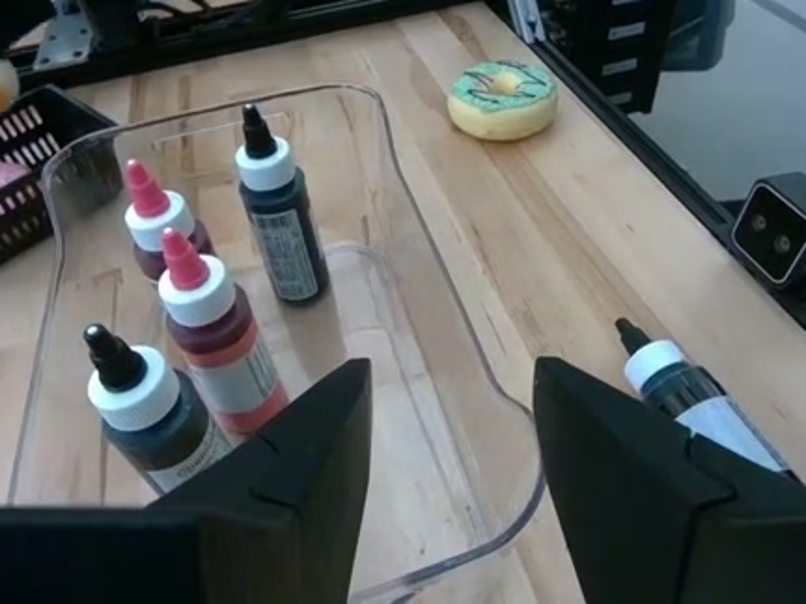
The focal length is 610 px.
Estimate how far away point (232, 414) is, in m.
0.287
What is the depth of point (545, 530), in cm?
25.7
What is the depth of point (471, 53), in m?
0.554
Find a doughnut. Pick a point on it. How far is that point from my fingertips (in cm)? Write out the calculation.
Where the fingertips would meet: at (458, 379), depth ≈ 11.0 cm
Doughnut: at (502, 101), depth ≈ 44.0 cm
Forward = object depth - fingertip depth = 44.0 - 11.0 = 33.0 cm
Right of the fingertips ≈ 6.3 cm
Down from the fingertips ≈ -14.5 cm
Straight-line distance = √(forward² + right² + down²) = √(33.0² + 6.3² + (-14.5)²) = 36.6 cm
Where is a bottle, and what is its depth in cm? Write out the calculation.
Location: (275, 194)
Edge pixels: (247, 211), (308, 195)
Apparent span = √((308 - 247)² + (211 - 195)²) = 63 px
True span ≈ 3.2 cm
Depth = focal length · true span / apparent span = 610 · 3.2 / 63 = 31.0 cm
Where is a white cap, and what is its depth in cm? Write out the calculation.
Location: (133, 409)
Edge pixels: (100, 413), (170, 370)
Apparent span = √((170 - 100)² + (413 - 370)²) = 82 px
True span ≈ 2.6 cm
Depth = focal length · true span / apparent span = 610 · 2.6 / 82 = 19.3 cm
